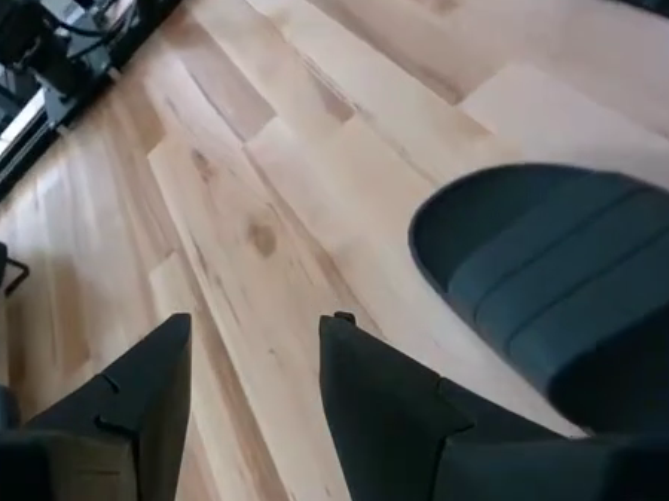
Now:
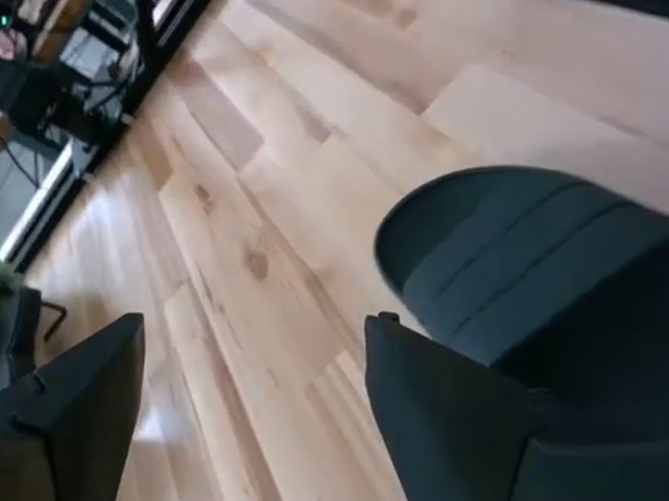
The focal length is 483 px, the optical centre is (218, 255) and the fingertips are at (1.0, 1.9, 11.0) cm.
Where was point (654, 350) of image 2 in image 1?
out of view
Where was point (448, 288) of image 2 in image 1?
[500, 288]
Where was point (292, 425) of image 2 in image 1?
[295, 407]
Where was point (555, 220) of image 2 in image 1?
[629, 224]
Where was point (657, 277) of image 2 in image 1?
out of view
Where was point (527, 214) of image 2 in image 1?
[596, 215]
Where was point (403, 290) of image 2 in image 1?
[449, 284]
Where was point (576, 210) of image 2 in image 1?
[652, 219]
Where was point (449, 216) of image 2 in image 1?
[500, 211]
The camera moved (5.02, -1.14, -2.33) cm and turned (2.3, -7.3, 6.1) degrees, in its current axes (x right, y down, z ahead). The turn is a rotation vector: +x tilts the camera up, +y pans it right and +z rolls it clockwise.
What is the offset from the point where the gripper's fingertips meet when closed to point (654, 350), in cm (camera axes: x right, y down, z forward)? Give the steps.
In image 1: out of view, so can't triangulate
Depth by eye: about 16.7 cm
Right of the camera: about 15.3 cm
Down from the camera: about 3.3 cm
From the fingertips = (right, down, depth) - fingertips = (15.3, 3.3, 16.7) - (1.0, 1.9, 11.0) = (14.3, 1.4, 5.7) cm
Between the fingers? no
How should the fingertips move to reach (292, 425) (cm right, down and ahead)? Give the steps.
In image 1: (295, 407)
Lens distortion: small
Corrected for the turn = (295, 407) rotated by (-2.3, 7.3, -6.1) degrees = (379, 421)
Parallax in x = 379 - 292 = 87 px
Pixels from centre = 379 - 218 = 161 px
Depth = (focal length * move right - pixels from centre * move ahead) / parallax = (483 * 5.02 - 161 * (-2.33)) / 87 = (2424.66 - (-375.13)) / 87 = 2799.79 / 87 = 32.2 cm
Right of the camera = (x - centre x) * depth / focal length = (292 - 218) * 32.2 / 483 = 4.9 cm
Down from the camera = (y - centre y) * depth / focal length = (425 - 255) * 32.2 / 483 = 11.3 cm
From the fingertips = (right, down, depth) - fingertips = (4.9, 11.3, 32.2) - (1.0, 1.9, 11.0) = (3.9, 9.4, 21.2) cm
Between the fingers? no
